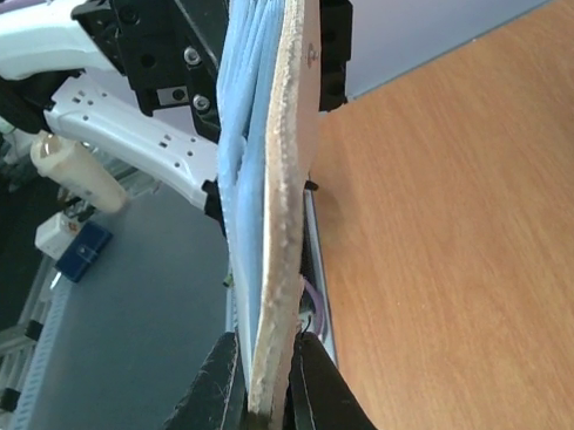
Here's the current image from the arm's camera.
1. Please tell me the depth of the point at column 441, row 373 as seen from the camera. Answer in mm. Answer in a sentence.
The z-distance from the camera to the point at column 441, row 373 is 412 millimetres.
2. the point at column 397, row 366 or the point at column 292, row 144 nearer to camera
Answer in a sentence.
Of the point at column 397, row 366 and the point at column 292, row 144, the one in front from the camera's view is the point at column 292, row 144.
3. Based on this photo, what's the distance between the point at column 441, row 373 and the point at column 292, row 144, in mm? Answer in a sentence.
The actual distance between the point at column 441, row 373 and the point at column 292, row 144 is close to 392 millimetres.
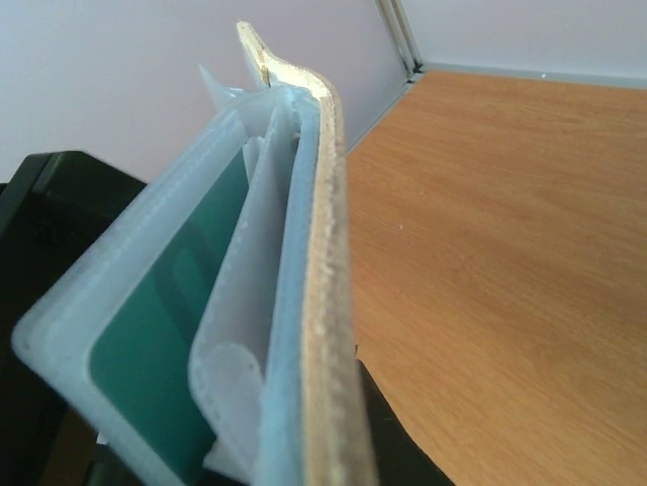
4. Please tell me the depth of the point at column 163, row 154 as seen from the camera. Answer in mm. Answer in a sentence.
The z-distance from the camera to the point at column 163, row 154 is 595 millimetres.
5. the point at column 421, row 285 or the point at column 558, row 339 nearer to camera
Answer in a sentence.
Of the point at column 421, row 285 and the point at column 558, row 339, the one in front from the camera's view is the point at column 558, row 339.
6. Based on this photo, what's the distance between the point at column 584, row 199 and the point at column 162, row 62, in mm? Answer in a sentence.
The actual distance between the point at column 584, row 199 and the point at column 162, row 62 is close to 563 millimetres.
